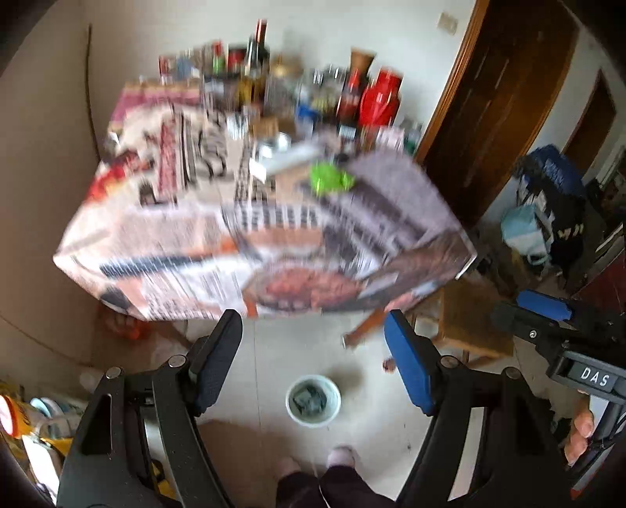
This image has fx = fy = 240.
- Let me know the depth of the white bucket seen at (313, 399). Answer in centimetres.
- 78.9 cm
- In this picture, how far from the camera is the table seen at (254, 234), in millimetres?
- 329 mm
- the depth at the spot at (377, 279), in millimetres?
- 374 mm
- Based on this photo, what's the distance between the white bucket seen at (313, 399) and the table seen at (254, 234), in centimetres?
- 74.7 cm
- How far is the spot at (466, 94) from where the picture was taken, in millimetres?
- 1247 mm
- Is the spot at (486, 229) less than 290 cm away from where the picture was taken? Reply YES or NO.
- YES
